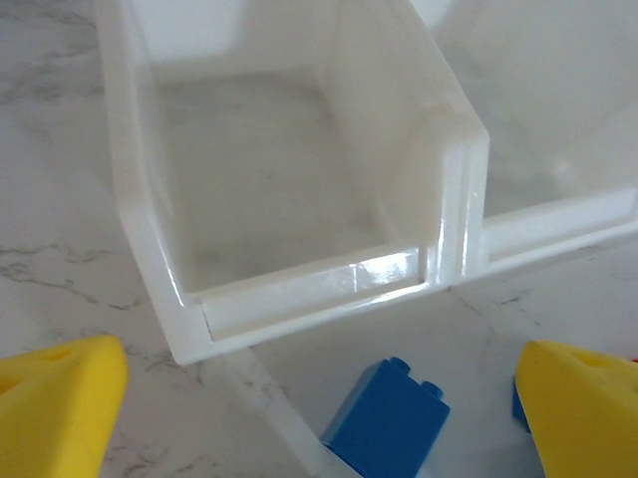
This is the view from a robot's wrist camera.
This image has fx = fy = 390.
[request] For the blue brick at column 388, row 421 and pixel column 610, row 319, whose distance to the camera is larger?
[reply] Pixel column 610, row 319
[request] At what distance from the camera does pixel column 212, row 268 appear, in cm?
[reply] About 19.5 centimeters
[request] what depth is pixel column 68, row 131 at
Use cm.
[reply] About 21.7 centimeters
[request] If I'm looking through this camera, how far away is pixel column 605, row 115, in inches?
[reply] About 8.1 inches
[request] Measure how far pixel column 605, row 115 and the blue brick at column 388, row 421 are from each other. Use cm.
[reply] About 19.5 centimeters
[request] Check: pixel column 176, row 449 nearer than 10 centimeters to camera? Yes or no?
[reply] No
